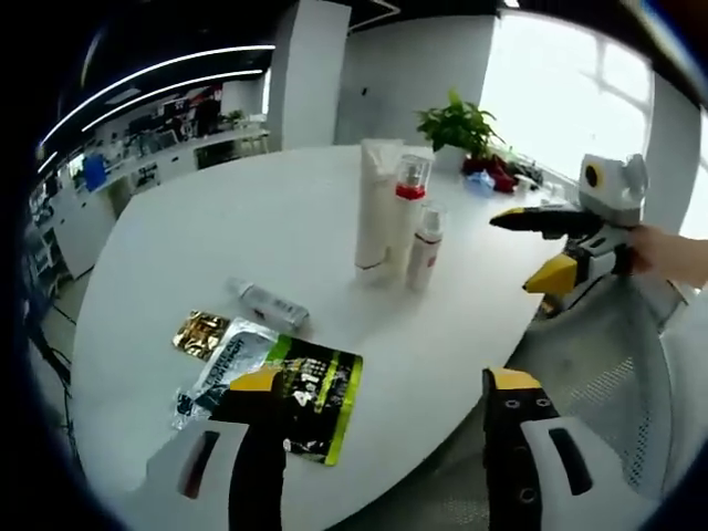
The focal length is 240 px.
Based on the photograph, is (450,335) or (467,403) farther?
(450,335)

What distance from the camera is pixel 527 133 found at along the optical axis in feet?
5.230

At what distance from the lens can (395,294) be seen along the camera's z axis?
0.314 meters

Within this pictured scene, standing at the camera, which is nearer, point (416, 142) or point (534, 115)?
point (534, 115)

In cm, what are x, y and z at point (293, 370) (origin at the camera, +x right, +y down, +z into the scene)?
(-8.3, 9.6, 20.8)

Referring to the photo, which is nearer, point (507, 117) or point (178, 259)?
point (178, 259)

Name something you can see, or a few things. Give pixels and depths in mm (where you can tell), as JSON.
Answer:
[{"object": "potted plant", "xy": [462, 124], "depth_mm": 806}, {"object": "tall white tube", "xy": [376, 205], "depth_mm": 245}, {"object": "grey mesh chair", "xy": [597, 365]}, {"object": "small clear bottle", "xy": [269, 306]}, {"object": "red collar", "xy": [410, 193], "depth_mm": 267}, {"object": "white round table", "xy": [221, 232], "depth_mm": 380}]

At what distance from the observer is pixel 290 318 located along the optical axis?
0.761 ft

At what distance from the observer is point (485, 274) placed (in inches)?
14.84

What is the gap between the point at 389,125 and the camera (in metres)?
2.562

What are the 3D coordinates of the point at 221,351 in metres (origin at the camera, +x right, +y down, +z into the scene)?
(-0.171, 0.086, 0.205)

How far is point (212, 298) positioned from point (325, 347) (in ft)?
0.581

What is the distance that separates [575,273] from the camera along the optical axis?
149 mm

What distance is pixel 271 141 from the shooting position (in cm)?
234.8

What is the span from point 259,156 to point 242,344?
3.280 ft

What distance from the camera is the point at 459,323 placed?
0.286m

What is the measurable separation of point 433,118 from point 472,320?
943mm

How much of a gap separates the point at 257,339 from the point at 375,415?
0.487 feet
